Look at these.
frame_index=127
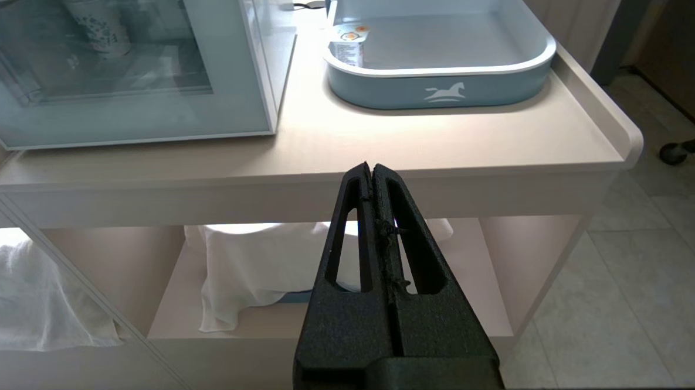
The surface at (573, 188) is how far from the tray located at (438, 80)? I'd say 0.234 metres.
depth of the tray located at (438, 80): About 0.539 metres from the camera.
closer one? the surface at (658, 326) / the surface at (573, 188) The surface at (573, 188) is closer to the camera.
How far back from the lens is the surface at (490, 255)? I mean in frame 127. Depth: 0.975 metres.
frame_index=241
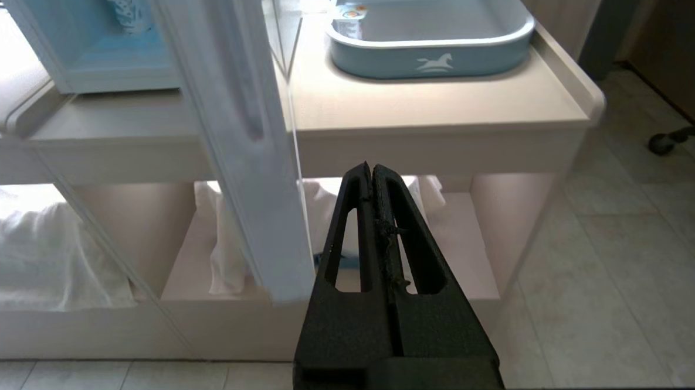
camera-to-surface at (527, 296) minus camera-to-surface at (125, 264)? Estimated 0.512 metres.
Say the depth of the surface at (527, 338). Estimated at 1.248 metres.
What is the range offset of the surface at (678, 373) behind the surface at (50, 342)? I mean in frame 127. 0.283 metres, approximately.
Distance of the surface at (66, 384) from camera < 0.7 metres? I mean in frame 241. No
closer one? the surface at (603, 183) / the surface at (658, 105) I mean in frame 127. Pretty sure it's the surface at (603, 183).
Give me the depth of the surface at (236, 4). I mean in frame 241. 0.169 metres.
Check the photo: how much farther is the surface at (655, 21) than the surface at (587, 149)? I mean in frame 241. Looks like 0.324 metres.
